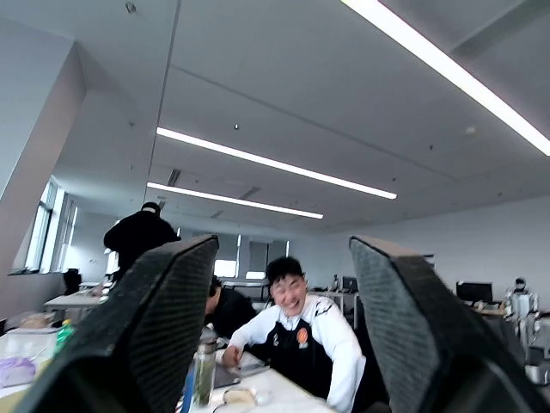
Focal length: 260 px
**Question:** Estimate how far the point at (166, 317) lies from the point at (366, 248) in the physical scene.
**Answer:** Approximately 2.3 inches

**Question:** Taking 100 inches as the threshold, is the point at (305, 337) beyond it from the camera? Answer yes or no.
**Answer:** No

**Question:** Which one is more distant from the lens: the point at (210, 372) or the point at (366, 248)?
**Answer:** The point at (210, 372)

**Question:** How much distance separates the camera from the point at (296, 386)?
**Answer:** Approximately 36.7 inches

